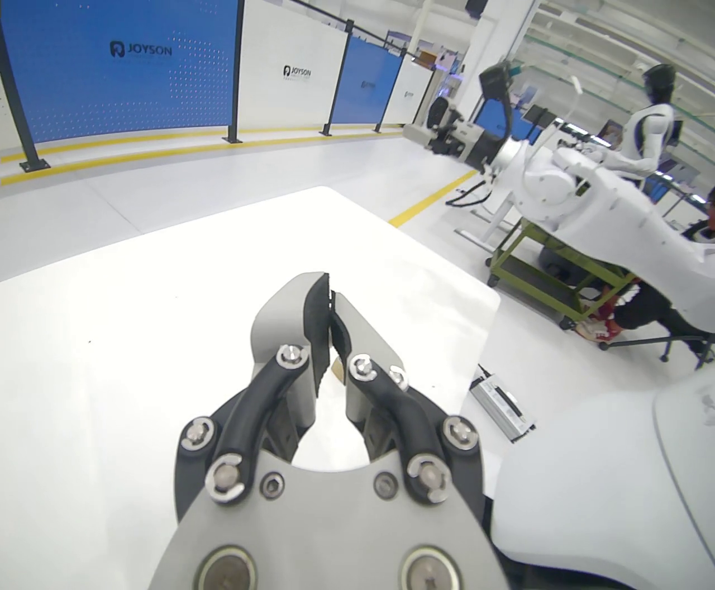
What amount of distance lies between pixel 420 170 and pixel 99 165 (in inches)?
132.23

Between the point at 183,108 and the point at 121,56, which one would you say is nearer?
the point at 121,56

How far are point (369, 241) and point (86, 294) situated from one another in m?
0.55

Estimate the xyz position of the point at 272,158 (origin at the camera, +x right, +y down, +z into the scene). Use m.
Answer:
(-0.585, -1.246, 2.348)

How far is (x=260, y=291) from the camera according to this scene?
456mm

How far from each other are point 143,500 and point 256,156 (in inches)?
99.84

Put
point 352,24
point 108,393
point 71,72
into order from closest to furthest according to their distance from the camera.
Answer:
point 108,393 → point 71,72 → point 352,24

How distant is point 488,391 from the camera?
1233mm

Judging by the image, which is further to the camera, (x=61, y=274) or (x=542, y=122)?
(x=542, y=122)

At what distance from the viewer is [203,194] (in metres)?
1.69

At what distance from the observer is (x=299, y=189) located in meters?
2.13

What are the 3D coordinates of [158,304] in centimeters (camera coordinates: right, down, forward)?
(-26.3, 0.9, 38.4)

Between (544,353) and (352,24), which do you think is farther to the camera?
(352,24)

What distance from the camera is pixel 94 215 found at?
4.266 ft

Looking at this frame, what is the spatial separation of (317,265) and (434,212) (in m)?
2.51

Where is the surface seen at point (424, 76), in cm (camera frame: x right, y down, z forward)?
(146.1, -378.1, 435.9)

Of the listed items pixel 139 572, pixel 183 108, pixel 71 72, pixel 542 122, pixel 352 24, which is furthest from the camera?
pixel 542 122

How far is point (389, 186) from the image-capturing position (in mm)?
2797

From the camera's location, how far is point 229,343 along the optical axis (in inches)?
14.75

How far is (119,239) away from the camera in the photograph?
4.103ft

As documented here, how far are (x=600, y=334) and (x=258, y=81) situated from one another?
139.81 inches

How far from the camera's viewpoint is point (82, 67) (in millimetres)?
1332

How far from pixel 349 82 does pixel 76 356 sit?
398.8 centimetres
